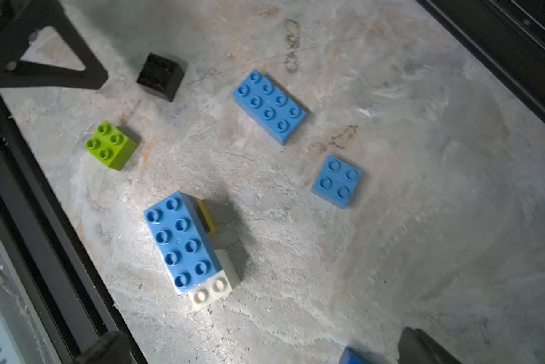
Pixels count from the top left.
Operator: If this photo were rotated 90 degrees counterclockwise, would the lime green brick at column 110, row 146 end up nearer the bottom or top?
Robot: Bottom
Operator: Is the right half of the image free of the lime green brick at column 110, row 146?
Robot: Yes
